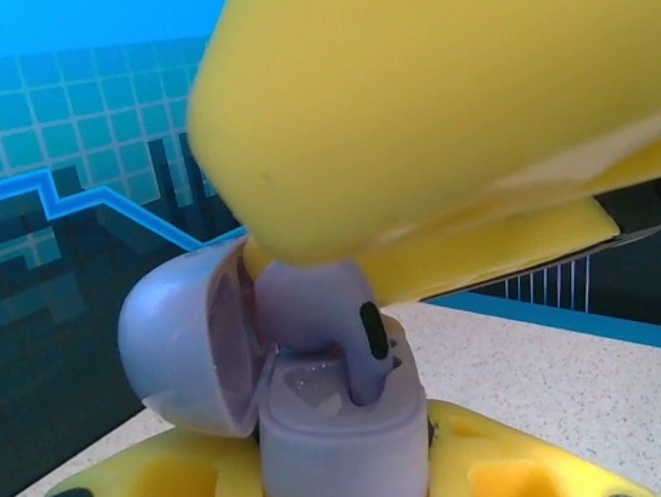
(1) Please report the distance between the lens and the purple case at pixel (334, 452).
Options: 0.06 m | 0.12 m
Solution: 0.06 m
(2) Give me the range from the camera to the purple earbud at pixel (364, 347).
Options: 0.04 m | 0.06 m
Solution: 0.06 m
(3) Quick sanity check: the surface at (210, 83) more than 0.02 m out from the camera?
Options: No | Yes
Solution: Yes
